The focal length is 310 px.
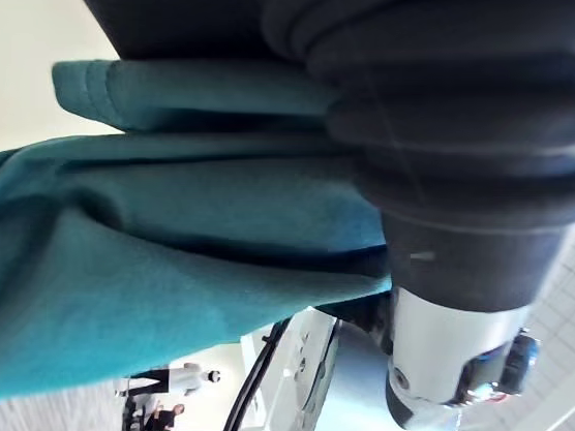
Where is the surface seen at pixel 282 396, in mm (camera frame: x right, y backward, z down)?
(-3, -195, 116)

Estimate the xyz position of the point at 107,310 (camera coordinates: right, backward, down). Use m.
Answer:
(-0.054, -0.096, 0.029)

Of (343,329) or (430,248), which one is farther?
(343,329)

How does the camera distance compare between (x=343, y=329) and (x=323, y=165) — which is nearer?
(x=323, y=165)

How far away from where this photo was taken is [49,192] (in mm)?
104

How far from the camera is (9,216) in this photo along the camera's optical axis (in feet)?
0.342

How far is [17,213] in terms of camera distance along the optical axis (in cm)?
10.4

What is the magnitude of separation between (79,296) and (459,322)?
10.8cm

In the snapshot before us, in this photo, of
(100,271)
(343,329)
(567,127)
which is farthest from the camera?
(343,329)

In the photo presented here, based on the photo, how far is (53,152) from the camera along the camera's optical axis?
0.101 metres

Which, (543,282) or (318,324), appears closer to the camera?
(543,282)

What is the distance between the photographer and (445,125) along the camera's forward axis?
5.3 centimetres

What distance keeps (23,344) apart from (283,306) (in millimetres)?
80

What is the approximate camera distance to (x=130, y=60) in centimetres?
8.7

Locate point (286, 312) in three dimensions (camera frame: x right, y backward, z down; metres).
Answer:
(0.000, -0.092, 0.029)

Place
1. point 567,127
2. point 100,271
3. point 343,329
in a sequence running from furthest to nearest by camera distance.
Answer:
point 343,329 > point 100,271 > point 567,127

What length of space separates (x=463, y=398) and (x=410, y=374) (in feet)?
0.046

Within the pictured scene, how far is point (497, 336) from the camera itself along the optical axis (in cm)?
7.4

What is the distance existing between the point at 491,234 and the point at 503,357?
42 mm

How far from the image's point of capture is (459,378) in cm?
7.7

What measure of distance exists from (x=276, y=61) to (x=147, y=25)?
3.1cm

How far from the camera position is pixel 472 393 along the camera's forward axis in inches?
2.99
